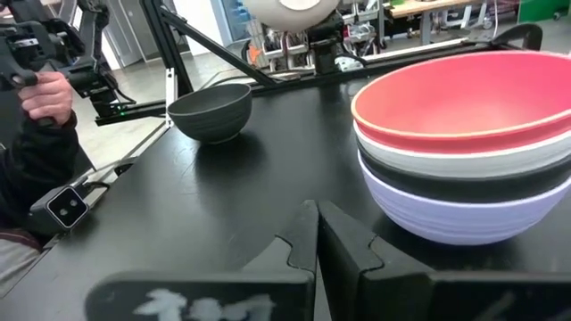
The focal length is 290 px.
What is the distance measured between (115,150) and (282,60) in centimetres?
185.5

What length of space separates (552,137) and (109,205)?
0.459 m

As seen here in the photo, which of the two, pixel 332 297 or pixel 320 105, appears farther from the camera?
pixel 320 105

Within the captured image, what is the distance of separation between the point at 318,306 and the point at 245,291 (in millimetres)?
198

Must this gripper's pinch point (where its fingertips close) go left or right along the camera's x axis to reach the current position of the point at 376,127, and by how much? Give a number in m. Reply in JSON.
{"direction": "right", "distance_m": 0.045}

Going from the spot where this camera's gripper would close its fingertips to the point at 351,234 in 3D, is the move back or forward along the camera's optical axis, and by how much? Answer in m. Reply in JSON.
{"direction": "back", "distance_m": 0.035}

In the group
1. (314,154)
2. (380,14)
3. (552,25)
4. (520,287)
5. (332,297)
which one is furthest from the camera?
(552,25)

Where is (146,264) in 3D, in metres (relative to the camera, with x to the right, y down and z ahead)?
(-0.139, 0.102, 0.286)

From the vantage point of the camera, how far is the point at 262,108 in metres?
0.575

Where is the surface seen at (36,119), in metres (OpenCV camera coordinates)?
(-0.382, -0.066, 0.436)

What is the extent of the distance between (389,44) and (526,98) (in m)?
3.449

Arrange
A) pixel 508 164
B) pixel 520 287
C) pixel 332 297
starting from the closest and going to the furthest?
pixel 520 287 → pixel 332 297 → pixel 508 164

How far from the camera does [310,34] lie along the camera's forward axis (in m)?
0.615

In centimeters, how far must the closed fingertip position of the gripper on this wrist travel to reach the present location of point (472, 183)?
10.6

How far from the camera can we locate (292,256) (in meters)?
0.063

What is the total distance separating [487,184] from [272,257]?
14.8cm

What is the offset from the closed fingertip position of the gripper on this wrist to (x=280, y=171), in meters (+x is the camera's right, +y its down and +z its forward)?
(-0.018, -0.007, 0.262)

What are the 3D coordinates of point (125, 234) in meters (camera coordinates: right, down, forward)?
(-0.188, 0.083, 0.334)

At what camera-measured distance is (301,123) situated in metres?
0.474

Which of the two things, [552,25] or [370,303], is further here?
[552,25]

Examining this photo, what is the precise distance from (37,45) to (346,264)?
21.06 inches

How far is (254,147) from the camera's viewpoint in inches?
17.37

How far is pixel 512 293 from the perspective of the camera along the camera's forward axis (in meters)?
0.034

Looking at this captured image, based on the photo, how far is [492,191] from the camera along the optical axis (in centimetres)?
15.9

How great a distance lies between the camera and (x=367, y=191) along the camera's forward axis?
301 millimetres

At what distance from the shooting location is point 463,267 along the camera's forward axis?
0.685 feet

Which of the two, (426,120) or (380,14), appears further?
(380,14)
